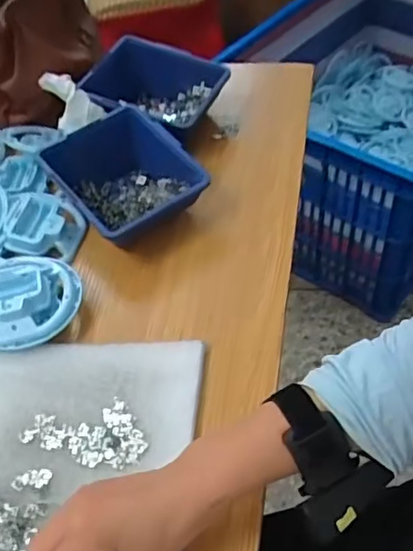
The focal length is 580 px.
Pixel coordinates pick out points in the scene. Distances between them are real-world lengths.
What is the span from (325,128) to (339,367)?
1.279 m

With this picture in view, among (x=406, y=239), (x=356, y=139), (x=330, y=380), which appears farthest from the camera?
(x=356, y=139)

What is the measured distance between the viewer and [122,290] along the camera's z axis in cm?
57.1

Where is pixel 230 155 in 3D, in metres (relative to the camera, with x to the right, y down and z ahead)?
(0.027, -0.128, 0.669)

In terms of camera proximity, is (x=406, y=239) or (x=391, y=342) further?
(x=406, y=239)

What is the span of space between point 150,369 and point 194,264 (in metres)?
0.132

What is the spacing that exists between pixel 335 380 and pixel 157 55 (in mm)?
475

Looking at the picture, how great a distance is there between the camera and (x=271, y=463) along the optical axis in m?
0.347

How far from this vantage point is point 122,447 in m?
0.427

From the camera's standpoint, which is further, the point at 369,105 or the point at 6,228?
the point at 369,105

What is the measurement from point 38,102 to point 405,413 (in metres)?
0.522

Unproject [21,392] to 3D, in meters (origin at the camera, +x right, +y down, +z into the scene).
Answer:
(-0.153, 0.098, 0.471)

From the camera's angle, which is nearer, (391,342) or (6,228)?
(391,342)

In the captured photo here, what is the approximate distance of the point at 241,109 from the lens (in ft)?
2.358

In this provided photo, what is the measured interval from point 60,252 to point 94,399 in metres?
0.181

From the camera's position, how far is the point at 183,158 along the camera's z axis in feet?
1.978

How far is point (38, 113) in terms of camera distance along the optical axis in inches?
26.97

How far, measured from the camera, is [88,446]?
431mm

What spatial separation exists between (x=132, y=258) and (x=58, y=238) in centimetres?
7.5

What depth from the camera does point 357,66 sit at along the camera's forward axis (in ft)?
5.449

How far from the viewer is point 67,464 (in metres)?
0.422

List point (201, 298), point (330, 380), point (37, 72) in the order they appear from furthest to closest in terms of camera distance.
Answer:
point (37, 72) → point (201, 298) → point (330, 380)

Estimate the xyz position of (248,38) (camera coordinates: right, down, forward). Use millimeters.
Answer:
(95, -516, 1401)
